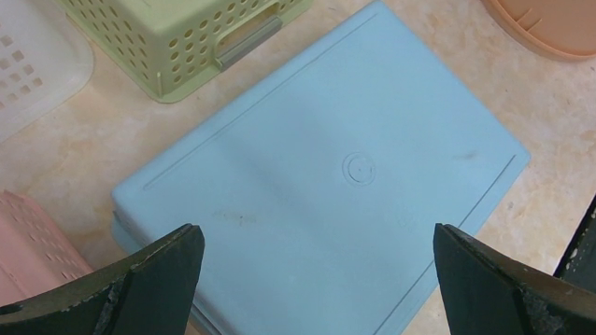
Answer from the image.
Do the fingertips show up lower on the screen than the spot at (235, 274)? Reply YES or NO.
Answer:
NO
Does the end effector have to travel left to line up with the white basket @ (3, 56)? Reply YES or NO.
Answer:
YES
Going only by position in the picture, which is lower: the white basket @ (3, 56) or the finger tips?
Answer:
the finger tips
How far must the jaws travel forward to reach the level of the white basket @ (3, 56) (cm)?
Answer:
16
